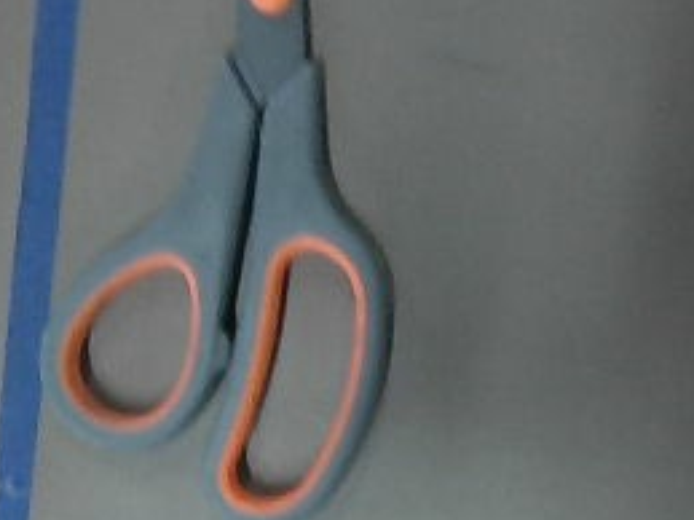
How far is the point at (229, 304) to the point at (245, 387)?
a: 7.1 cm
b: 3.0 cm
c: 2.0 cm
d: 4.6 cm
c: 2.0 cm

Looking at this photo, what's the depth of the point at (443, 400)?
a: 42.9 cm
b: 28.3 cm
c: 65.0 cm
b: 28.3 cm

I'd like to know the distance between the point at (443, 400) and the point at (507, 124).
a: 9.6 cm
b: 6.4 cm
b: 6.4 cm

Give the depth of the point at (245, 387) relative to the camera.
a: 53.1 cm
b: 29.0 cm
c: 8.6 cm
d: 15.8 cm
b: 29.0 cm

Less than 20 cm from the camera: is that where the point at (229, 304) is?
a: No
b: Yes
a: No

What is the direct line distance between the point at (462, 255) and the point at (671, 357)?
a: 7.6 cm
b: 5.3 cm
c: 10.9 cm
b: 5.3 cm

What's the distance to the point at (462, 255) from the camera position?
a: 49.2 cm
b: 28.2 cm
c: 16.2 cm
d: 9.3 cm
b: 28.2 cm

